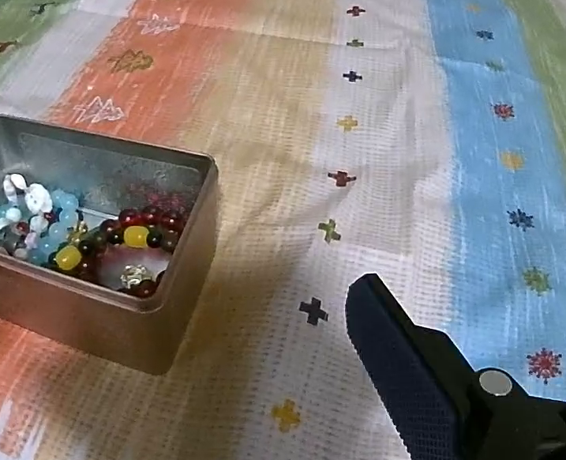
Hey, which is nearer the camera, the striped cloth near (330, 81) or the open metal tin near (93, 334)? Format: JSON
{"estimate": "open metal tin"}
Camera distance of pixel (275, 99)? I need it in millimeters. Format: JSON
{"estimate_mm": 372}
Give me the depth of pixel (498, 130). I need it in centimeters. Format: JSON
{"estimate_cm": 37.3}
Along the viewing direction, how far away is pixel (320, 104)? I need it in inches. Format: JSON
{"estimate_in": 14.7}
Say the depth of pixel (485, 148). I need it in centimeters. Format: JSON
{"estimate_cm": 35.8}
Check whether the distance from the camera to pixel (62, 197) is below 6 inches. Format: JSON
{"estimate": false}
